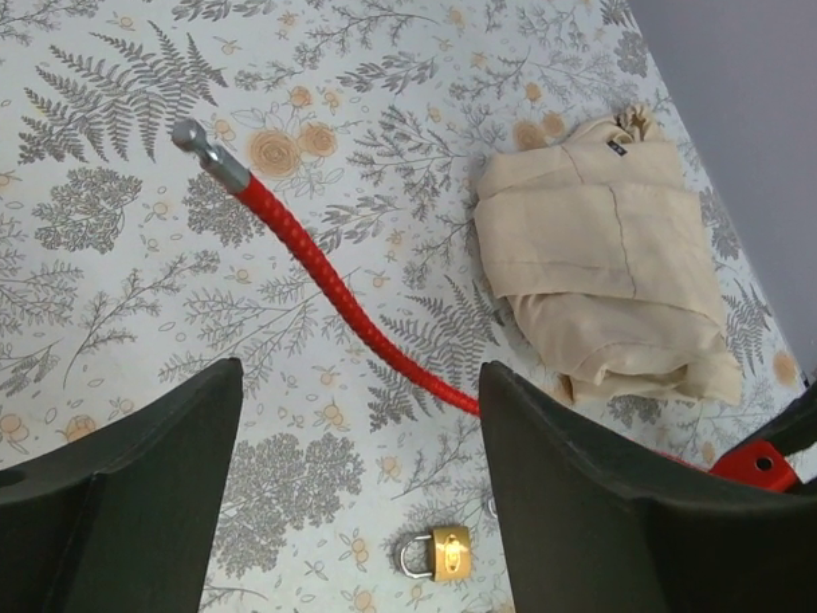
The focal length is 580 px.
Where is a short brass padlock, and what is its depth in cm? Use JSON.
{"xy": [447, 539], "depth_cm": 42.5}
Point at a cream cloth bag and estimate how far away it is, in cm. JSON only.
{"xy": [597, 260], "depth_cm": 48.2}
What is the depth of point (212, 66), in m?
0.439
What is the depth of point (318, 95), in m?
0.474
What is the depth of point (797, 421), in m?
0.240
